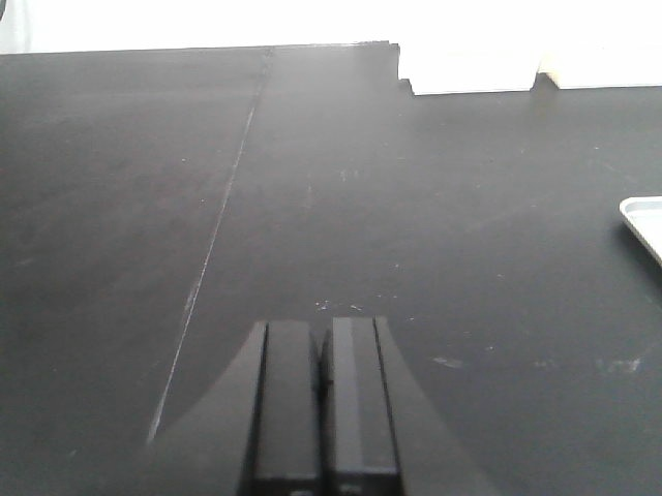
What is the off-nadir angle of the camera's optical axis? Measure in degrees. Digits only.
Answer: 51
